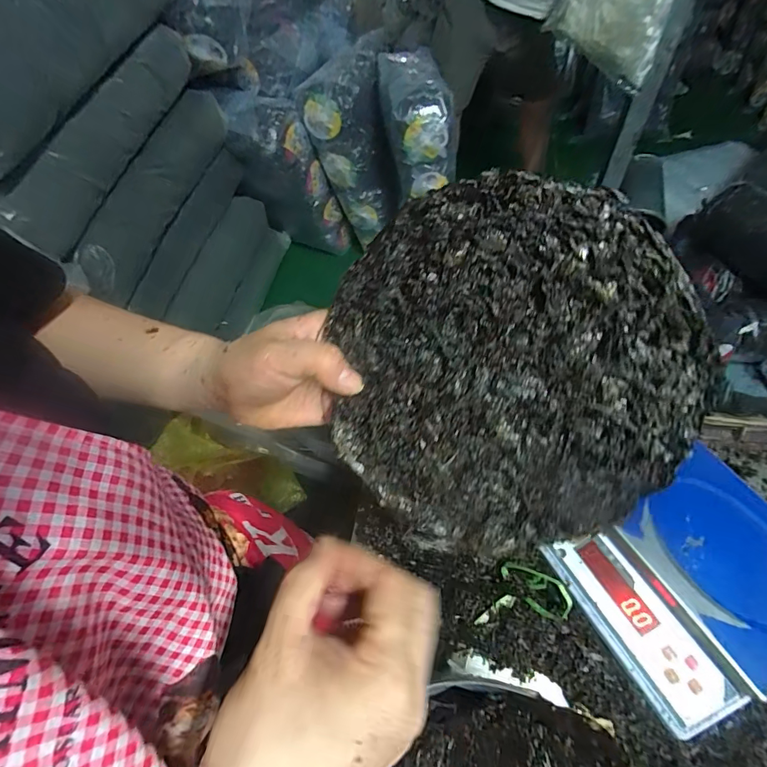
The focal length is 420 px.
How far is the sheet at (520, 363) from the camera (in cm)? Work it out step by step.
Opposite edges: (322, 338), (713, 338)
Actual span ~ 22.0 cm
Span in pixels = 713 - 322 = 391 px
Depth = focal length * actual span / span in pixels = 420 * 22.0 / 391 = 23.6 cm
